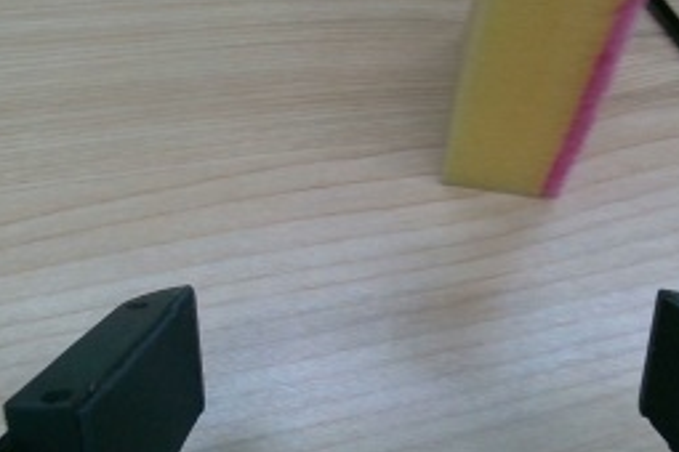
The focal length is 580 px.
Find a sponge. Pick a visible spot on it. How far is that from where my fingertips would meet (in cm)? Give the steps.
Where the fingertips would meet: pixel (417, 325), depth ≈ 11.4 cm
Sponge: pixel (552, 14), depth ≈ 11.0 cm
Ahead = object depth - fingertip depth = 11.0 - 11.4 = -0.4 cm
Right of the fingertips ≈ 2.6 cm
Down from the fingertips ≈ -6.0 cm
Total distance = sqrt(ahead^2 + right^2 + down^2) = sqrt((-0.4)^2 + 2.6^2 + (-6.0)^2) = 6.6 cm
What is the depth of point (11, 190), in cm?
14.2
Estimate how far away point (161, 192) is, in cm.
14.4
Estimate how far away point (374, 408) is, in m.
0.117
